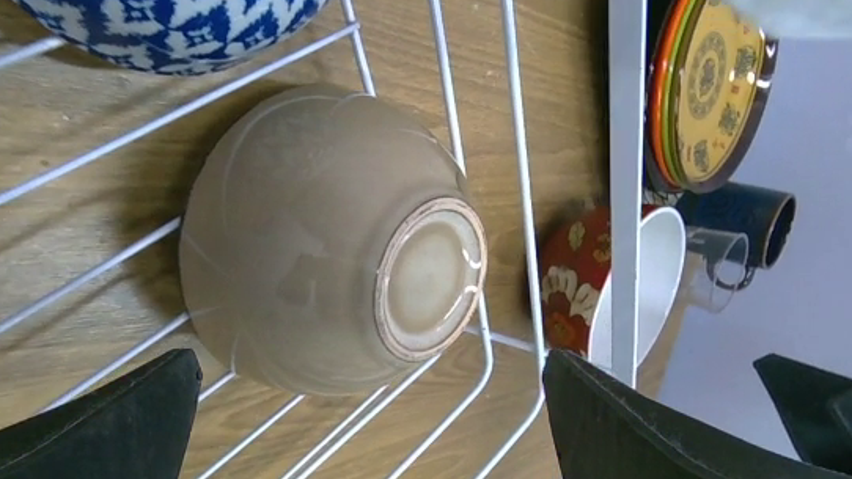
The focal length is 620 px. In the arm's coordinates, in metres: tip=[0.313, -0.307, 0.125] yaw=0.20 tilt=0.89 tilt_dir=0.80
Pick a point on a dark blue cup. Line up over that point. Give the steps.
Dark blue cup: pixel (745, 219)
Going straight down, the gripper lands at: (253, 303)
Error right in the picture ≈ 0.431 m
Error up in the picture ≈ -0.070 m (measured parallel to the ground, though from here the point appears above the landing spot)
Picture right, in the arm's axes = (cos(yaw), sin(yaw)) = (cos(0.20), sin(0.20)) = (0.980, 0.199)
Picture up, in the arm's axes = (-sin(yaw), cos(yaw)) = (-0.199, 0.980)
Move = error right * picture right + error up * picture up = 0.431 * (0.980, 0.199) + (-0.070) * (-0.199, 0.980) = (0.436, 0.017) m
Goal = tip + move = (0.313, -0.307) + (0.436, 0.017) = (0.749, -0.290) m
Distance to move = sqrt(0.436^2 + 0.017^2) = 0.436 m
Lined up to begin with (within 0.02 m)? 0.436 >= 0.02, so no
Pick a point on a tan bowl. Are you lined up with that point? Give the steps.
Tan bowl: pixel (330, 241)
Going straight down, the gripper lands at: (253, 303)
Error right in the picture ≈ 0.018 m
Error up in the picture ≈ 0.019 m
Picture right, in the arm's axes = (cos(yaw), sin(yaw)) = (cos(0.20), sin(0.20)) = (0.980, 0.199)
Picture up, in the arm's axes = (-sin(yaw), cos(yaw)) = (-0.199, 0.980)
Move = error right * picture right + error up * picture up = 0.018 * (0.980, 0.199) + 0.019 * (-0.199, 0.980) = (0.014, 0.022) m
Goal = tip + move = (0.313, -0.307) + (0.014, 0.022) = (0.327, -0.285) m
Distance to move = sqrt(0.014^2 + 0.022^2) = 0.026 m
Lined up (within 0.02 m)? 0.026 >= 0.02, so no
